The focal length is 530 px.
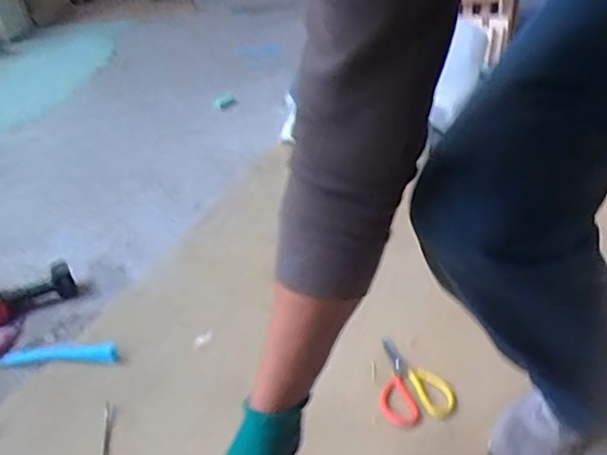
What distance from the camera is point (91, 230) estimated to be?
52.47 inches

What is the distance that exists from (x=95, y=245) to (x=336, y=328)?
948mm

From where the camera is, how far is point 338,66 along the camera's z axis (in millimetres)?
309

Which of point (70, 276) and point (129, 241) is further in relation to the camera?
point (129, 241)

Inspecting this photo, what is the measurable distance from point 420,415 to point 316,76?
2.038 ft

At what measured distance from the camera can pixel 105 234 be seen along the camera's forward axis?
1.329 metres

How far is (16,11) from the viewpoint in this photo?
8.169ft

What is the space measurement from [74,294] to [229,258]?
0.329 metres

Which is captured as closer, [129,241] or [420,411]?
[420,411]

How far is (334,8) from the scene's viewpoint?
298 millimetres

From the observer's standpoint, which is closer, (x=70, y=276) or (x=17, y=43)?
(x=70, y=276)

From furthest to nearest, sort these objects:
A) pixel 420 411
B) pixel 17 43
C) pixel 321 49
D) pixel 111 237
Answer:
pixel 17 43
pixel 111 237
pixel 420 411
pixel 321 49

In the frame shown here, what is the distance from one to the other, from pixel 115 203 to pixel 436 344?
999 millimetres

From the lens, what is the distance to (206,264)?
122.6 centimetres

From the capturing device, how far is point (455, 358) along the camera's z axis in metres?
0.873

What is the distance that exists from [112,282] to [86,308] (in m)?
0.094

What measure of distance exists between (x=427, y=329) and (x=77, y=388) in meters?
0.587

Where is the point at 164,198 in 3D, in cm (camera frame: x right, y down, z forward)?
(-38.0, -8.1, 148.6)

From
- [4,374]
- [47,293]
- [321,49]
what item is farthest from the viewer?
[47,293]

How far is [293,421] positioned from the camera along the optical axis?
0.514 metres

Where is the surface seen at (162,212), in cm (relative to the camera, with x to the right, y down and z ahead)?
(-37.2, -4.0, 143.3)

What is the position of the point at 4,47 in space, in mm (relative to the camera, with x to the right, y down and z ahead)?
(-1241, -749, 2291)

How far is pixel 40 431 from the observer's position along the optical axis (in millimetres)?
820
